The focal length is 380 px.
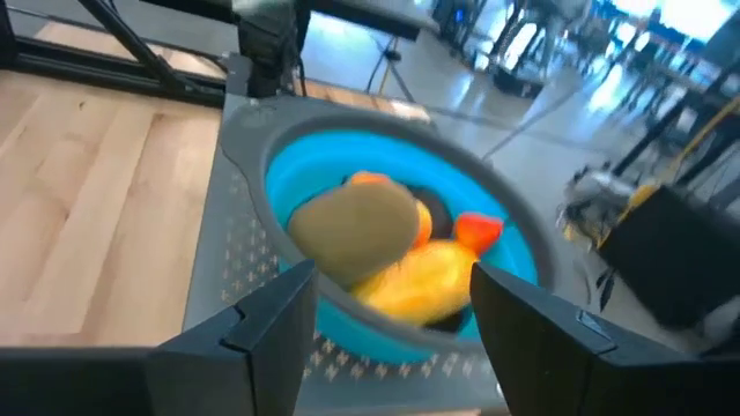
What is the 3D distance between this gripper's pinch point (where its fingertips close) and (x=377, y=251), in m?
0.078

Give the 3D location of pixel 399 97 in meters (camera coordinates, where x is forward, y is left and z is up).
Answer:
(3.199, -0.274, 0.960)

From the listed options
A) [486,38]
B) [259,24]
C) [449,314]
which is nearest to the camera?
[449,314]

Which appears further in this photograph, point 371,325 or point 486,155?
point 486,155

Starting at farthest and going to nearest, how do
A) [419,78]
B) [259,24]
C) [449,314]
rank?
[419,78], [259,24], [449,314]

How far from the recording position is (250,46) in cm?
59.7

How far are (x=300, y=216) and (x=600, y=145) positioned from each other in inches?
184.65

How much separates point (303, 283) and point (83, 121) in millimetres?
586

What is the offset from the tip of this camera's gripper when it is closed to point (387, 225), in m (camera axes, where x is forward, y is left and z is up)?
(0.079, 0.000, 0.011)

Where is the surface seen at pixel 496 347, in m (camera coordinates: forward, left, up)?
(0.089, -0.031, -0.033)

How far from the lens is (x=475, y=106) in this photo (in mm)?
3617

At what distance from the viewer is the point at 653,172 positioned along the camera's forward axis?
3.206 m

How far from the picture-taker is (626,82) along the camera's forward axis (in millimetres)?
4589

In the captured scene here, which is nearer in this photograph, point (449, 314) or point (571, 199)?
point (449, 314)

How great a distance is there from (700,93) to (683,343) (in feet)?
4.900

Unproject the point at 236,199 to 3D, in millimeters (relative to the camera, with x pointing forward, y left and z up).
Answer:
(286, 100, 8)

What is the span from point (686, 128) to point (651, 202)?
57.15 inches

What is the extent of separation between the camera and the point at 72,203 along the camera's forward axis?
0.415 meters

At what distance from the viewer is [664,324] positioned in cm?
201.5

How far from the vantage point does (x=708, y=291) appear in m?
1.867

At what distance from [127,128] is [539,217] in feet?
1.807

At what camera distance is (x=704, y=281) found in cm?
188.0

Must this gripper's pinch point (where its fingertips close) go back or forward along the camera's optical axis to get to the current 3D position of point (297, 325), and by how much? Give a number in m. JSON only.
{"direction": "back", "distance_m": 0.025}

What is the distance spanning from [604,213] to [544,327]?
3181 mm

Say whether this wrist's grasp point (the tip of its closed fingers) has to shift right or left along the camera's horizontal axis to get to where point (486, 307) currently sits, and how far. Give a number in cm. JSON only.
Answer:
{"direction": "right", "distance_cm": 2.0}

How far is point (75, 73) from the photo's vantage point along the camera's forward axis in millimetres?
565
